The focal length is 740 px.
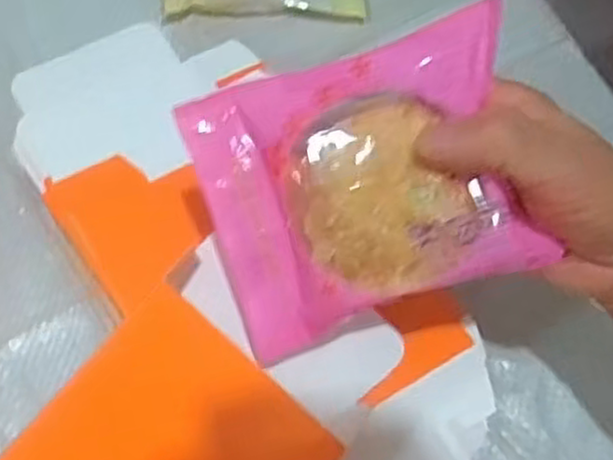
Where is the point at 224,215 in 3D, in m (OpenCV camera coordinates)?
(-0.033, -0.006, 0.289)

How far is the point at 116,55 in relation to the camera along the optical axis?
1.419 ft

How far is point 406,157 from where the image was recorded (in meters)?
0.27

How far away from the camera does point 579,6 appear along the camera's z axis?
499 mm

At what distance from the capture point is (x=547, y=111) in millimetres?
282

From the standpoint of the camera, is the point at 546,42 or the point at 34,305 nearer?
the point at 34,305

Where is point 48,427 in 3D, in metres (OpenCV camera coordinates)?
(-0.089, 0.069, 0.249)

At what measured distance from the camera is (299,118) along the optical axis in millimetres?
275

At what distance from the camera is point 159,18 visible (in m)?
0.45

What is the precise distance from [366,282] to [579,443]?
0.18m

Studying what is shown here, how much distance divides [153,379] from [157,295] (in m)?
0.03

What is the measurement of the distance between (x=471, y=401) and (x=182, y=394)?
0.527 ft

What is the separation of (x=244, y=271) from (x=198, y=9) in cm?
22.2

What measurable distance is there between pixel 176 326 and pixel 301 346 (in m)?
0.06

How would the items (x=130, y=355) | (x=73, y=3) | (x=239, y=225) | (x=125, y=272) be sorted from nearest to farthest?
(x=130, y=355) → (x=239, y=225) → (x=125, y=272) → (x=73, y=3)

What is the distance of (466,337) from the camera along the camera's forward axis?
1.228 feet

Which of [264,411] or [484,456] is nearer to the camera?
[264,411]

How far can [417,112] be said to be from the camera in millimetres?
265

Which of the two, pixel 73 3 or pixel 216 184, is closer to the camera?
pixel 216 184

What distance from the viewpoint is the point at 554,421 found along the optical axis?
1.297 ft

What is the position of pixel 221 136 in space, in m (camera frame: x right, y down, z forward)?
(-0.033, -0.036, 0.282)

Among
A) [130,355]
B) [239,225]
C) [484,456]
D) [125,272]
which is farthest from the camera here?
[484,456]
